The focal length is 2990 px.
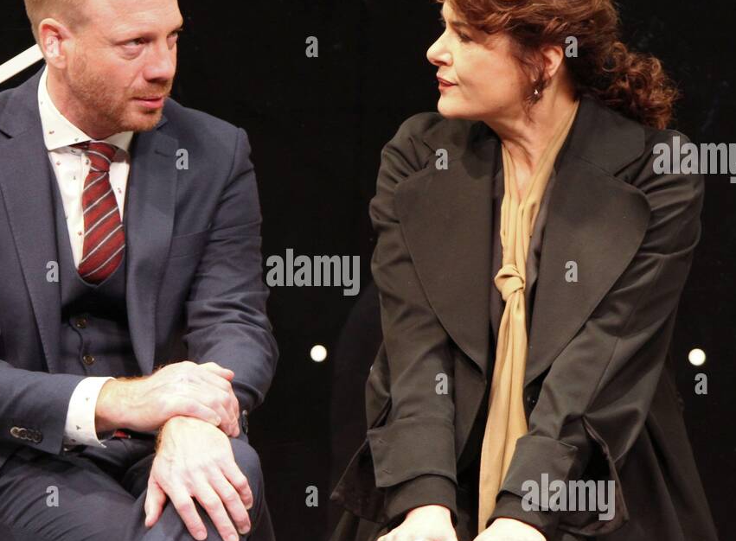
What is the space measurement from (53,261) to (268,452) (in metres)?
1.61

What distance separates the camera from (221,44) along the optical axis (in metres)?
6.75

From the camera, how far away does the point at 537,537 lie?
4.61 meters

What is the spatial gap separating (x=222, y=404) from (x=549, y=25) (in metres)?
0.90

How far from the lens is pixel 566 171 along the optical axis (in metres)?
5.23

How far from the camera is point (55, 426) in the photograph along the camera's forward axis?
4.97 meters

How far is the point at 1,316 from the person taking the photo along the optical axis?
209 inches

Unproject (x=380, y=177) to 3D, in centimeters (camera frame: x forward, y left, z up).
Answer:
(548, -2, 17)

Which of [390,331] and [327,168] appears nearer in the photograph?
[390,331]

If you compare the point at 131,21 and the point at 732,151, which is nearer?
the point at 131,21

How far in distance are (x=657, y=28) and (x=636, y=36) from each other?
5cm

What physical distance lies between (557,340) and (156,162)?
0.92 m

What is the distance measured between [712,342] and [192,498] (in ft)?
7.59

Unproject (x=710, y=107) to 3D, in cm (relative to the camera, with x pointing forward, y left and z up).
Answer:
(665, -76, 36)

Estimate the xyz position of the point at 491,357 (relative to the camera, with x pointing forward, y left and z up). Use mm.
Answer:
(5175, -214, -150)

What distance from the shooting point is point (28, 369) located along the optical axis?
5308 millimetres

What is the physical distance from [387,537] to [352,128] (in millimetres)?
2197

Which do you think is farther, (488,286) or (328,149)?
(328,149)

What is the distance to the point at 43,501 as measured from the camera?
199 inches

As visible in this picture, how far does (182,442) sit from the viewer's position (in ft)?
15.5

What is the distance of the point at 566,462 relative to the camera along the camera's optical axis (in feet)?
15.7
